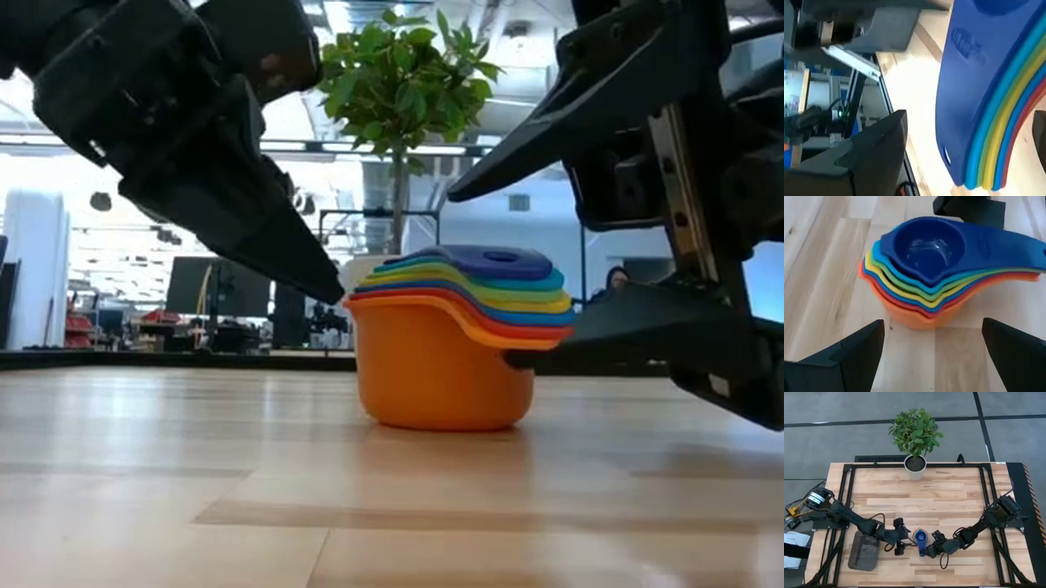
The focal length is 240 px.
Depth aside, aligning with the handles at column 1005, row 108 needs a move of 0.008 metres to the right and 0.018 metres up.
